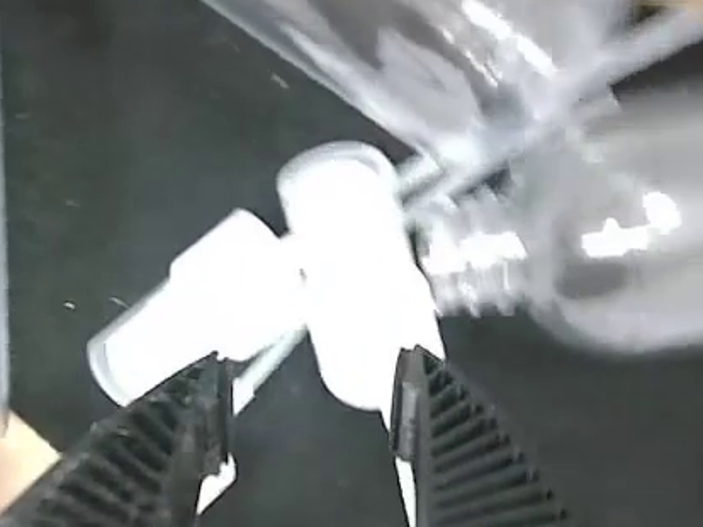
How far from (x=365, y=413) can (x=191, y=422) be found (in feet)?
0.217

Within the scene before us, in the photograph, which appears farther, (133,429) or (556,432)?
(556,432)

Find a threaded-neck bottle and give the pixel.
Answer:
[663,221]

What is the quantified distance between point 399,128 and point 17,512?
91 mm

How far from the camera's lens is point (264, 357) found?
0.164m

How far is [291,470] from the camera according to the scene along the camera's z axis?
0.176 metres

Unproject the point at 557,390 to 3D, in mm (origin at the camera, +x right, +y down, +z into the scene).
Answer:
(45, 28, 173)

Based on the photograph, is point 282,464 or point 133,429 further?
point 282,464

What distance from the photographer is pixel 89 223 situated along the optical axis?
149 millimetres

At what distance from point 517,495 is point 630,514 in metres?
0.104

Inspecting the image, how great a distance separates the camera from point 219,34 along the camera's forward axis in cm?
13.7

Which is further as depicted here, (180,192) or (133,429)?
(180,192)

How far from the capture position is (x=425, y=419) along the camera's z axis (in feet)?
0.373

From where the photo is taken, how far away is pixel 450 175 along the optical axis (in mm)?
151

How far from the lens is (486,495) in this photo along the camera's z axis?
9.9 cm

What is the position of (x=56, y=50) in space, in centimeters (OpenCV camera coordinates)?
(-5.3, -3.8, 13.6)

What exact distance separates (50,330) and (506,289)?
9.5 centimetres

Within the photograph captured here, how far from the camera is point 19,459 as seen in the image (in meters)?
0.169
